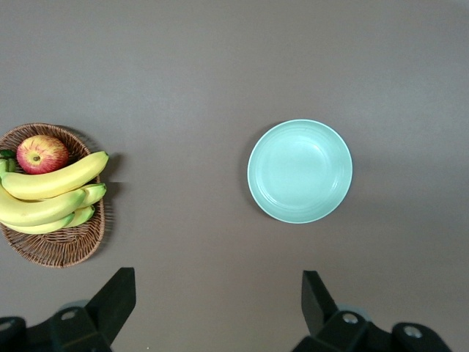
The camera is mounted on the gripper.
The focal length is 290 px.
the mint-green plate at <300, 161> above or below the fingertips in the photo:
above
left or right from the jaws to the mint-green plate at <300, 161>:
right
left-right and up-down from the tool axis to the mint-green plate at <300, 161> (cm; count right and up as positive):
(13.4, 6.2)
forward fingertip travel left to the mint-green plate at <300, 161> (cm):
39.7
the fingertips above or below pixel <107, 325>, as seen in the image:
above
